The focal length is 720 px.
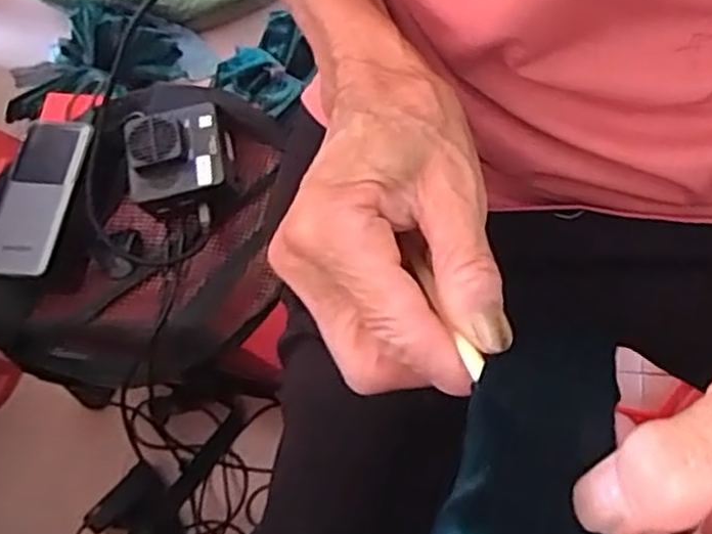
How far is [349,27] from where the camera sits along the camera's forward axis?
0.275m

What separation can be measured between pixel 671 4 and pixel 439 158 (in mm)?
92

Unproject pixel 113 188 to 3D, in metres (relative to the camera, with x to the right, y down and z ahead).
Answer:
(-0.194, -0.070, 0.665)

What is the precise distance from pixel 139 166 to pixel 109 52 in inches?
19.94

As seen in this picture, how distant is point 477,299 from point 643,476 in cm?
8.1

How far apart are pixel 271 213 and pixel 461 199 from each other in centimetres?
44.5

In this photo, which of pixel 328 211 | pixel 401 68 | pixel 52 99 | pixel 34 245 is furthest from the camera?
pixel 52 99

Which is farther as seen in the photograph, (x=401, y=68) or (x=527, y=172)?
(x=527, y=172)

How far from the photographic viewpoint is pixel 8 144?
0.987 metres

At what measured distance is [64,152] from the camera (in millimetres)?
650

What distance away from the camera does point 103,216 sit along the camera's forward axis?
0.657 metres

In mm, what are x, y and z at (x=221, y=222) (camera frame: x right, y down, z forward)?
(-107, -41, 654)

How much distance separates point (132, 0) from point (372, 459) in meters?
0.895

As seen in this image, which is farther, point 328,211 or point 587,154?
point 587,154

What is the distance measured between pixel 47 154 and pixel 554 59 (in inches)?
19.58

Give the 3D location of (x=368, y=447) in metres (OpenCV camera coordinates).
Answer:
(0.010, 0.086, 0.374)

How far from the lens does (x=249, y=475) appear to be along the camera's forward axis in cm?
93.9

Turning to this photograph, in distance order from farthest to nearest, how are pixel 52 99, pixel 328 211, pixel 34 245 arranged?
pixel 52 99 > pixel 34 245 > pixel 328 211

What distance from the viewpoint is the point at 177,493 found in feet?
3.117

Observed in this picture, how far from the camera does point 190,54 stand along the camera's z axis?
1109 millimetres

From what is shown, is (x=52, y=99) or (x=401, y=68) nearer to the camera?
(x=401, y=68)

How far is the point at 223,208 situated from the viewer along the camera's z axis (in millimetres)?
655

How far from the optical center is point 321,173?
0.242 m
